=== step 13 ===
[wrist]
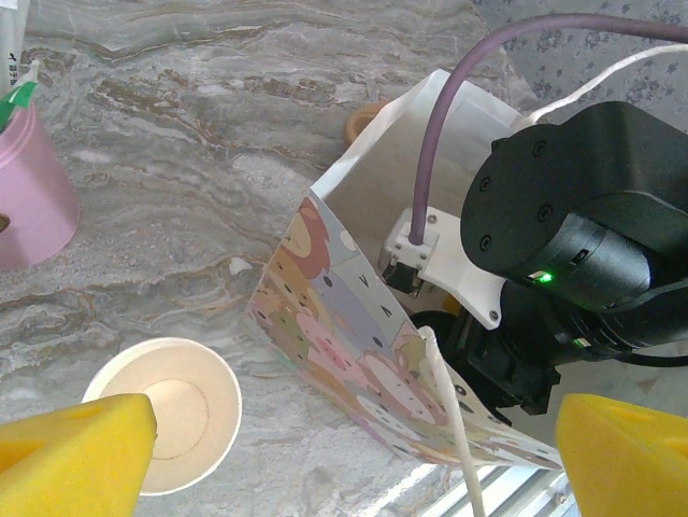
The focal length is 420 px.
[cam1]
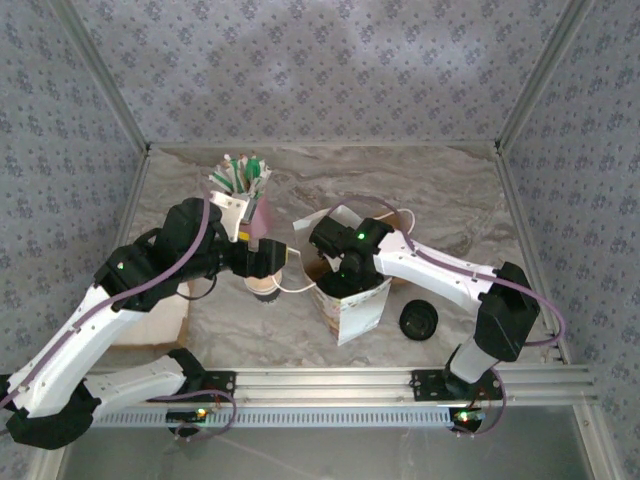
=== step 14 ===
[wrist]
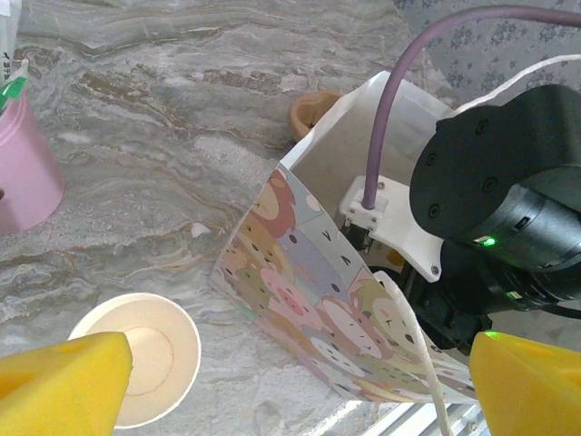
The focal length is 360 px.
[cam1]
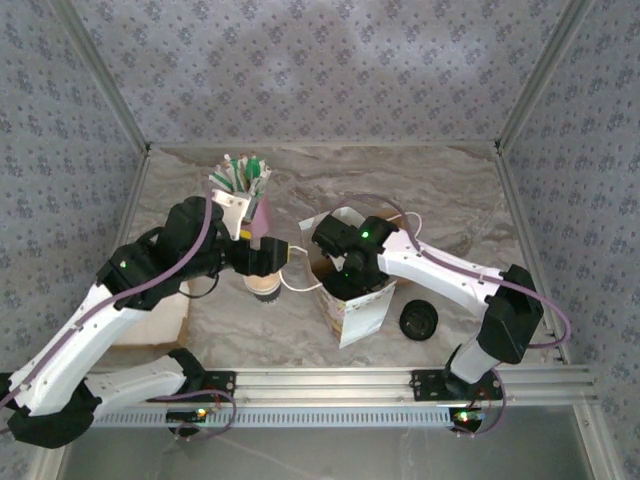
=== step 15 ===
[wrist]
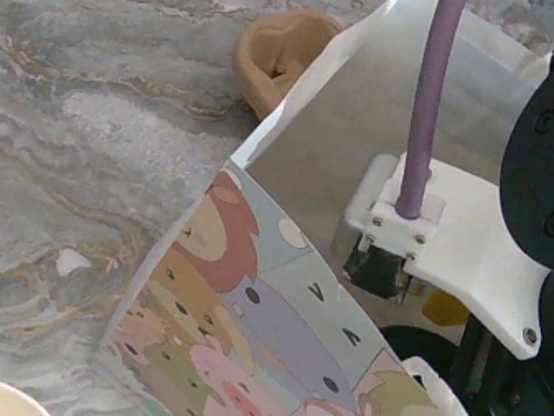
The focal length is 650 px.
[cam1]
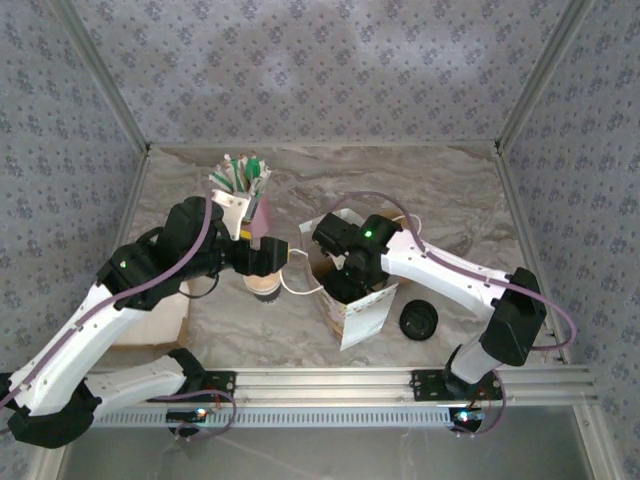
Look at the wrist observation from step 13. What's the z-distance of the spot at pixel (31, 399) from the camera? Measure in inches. 12.9
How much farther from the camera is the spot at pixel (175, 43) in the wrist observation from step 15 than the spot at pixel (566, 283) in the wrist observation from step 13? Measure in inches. 14.8
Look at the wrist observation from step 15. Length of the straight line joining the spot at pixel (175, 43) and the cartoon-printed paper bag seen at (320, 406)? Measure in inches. 14.6
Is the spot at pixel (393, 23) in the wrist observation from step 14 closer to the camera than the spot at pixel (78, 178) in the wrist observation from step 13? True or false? false
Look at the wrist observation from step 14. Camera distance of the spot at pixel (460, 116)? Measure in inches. 5.9
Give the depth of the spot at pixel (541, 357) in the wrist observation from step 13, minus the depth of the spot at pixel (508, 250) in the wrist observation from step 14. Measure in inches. 3.4
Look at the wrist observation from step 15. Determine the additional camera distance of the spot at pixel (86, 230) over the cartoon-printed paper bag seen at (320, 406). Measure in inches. 7.8
